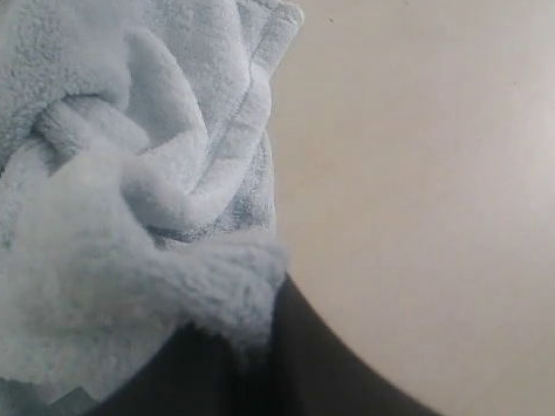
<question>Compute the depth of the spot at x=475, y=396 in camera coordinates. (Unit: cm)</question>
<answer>About 33.7 cm.</answer>
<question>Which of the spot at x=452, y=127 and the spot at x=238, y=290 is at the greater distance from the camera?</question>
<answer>The spot at x=452, y=127.</answer>
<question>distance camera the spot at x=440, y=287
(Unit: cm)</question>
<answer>About 36.2 cm.</answer>
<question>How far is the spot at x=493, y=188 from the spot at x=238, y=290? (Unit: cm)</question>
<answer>About 34.1 cm.</answer>
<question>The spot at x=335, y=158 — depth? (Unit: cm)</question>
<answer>About 38.0 cm.</answer>
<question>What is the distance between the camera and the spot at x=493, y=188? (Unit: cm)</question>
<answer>About 40.7 cm.</answer>
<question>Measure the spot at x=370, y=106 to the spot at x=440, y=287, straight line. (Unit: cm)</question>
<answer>About 13.3 cm.</answer>
